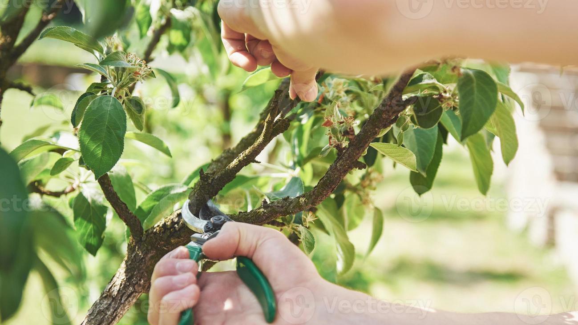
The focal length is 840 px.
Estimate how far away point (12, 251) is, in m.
0.364
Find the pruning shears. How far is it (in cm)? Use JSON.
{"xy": [242, 264], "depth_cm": 55.1}
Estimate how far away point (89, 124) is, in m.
0.551
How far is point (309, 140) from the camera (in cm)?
68.4
